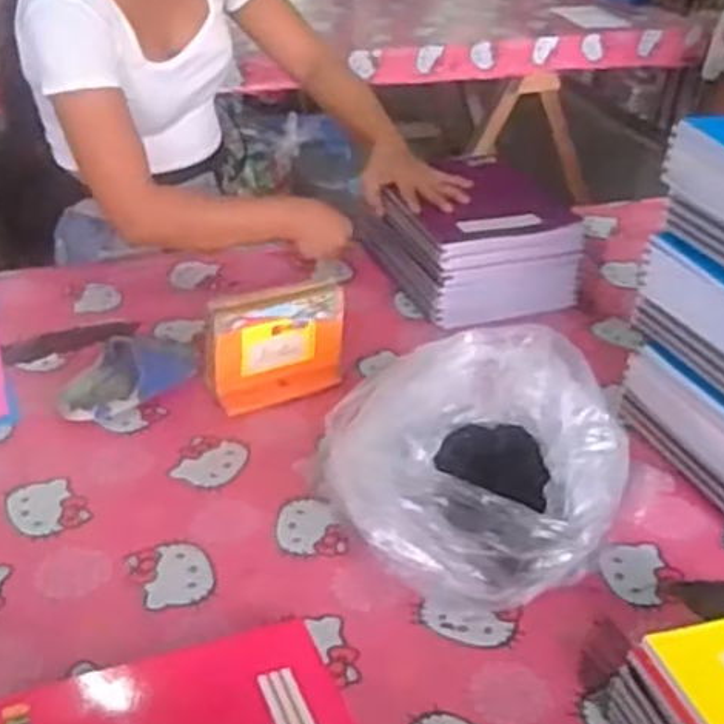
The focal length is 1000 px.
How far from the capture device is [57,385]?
1.14m

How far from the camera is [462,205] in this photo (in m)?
1.39

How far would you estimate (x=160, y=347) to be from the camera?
1.20m

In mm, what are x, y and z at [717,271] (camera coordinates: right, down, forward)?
(337, -86, 965)

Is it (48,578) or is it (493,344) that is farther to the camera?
(493,344)

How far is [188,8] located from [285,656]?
0.98m

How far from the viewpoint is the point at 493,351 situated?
1.05 m

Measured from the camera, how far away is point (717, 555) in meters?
1.00

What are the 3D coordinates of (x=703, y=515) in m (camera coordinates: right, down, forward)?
(0.346, 0.155, 1.031)

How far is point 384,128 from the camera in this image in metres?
1.43

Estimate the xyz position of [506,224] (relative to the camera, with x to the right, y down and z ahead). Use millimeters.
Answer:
(186, -179, 1301)

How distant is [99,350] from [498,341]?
48.1 centimetres

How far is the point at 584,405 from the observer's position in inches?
38.40

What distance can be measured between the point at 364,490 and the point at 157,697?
0.25 m

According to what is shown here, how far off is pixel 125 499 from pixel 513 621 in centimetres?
39.4

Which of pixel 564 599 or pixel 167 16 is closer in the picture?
pixel 564 599

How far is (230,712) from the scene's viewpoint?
0.75 metres

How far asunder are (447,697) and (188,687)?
0.685 feet

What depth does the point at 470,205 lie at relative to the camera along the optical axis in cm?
138.8

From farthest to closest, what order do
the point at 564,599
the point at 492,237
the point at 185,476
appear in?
the point at 492,237 > the point at 185,476 > the point at 564,599

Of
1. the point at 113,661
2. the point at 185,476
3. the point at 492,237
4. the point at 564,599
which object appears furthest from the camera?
the point at 492,237

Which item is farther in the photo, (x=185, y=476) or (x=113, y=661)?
(x=185, y=476)

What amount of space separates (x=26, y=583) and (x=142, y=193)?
62.7cm
